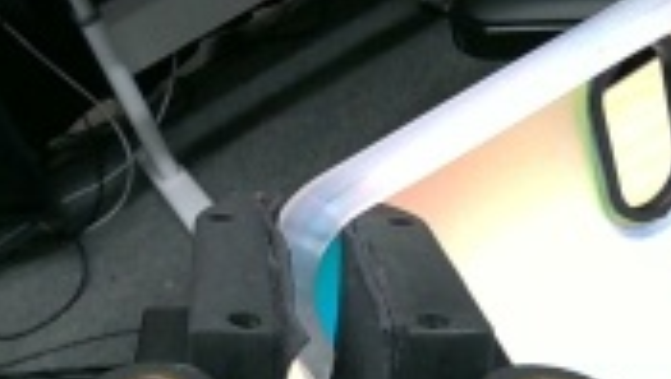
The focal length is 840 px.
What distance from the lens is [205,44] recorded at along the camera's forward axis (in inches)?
84.53

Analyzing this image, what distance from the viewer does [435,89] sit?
166.5 centimetres

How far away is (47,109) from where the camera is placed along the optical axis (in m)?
1.785

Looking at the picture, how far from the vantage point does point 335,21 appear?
203.1cm

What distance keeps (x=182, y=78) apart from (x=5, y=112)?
62.8 centimetres

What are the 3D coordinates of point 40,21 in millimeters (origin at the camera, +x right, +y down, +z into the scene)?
(-614, -349, 1713)

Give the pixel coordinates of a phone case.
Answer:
(569, 312)

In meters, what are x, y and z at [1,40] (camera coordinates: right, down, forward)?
(-0.682, -0.305, 1.674)

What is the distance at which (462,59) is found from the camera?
5.671 ft

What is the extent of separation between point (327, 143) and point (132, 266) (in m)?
0.441

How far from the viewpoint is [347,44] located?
192.2 cm

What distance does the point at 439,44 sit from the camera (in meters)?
1.802

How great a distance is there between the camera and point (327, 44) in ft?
6.404
